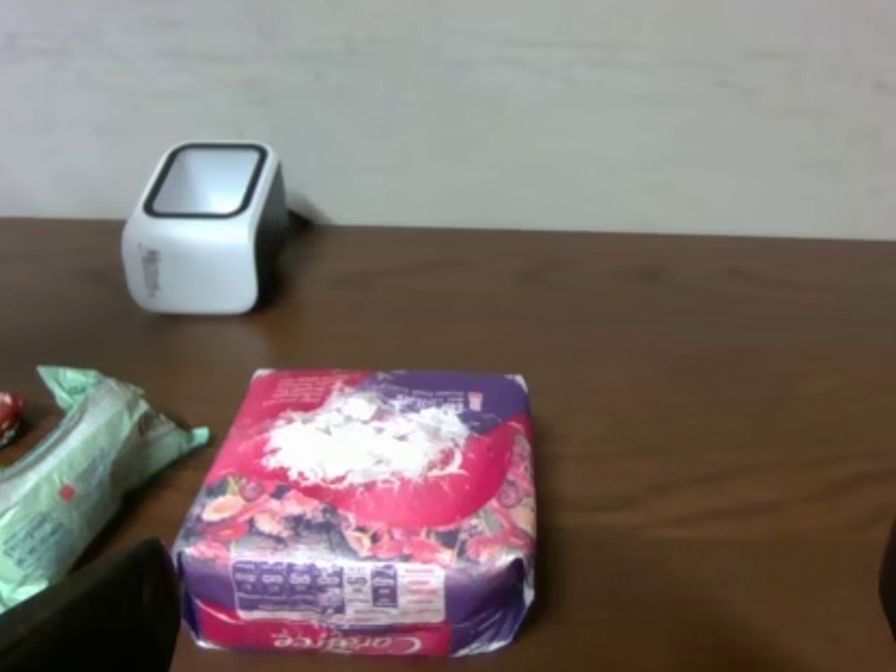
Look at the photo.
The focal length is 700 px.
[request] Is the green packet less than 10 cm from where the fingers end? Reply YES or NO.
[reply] NO
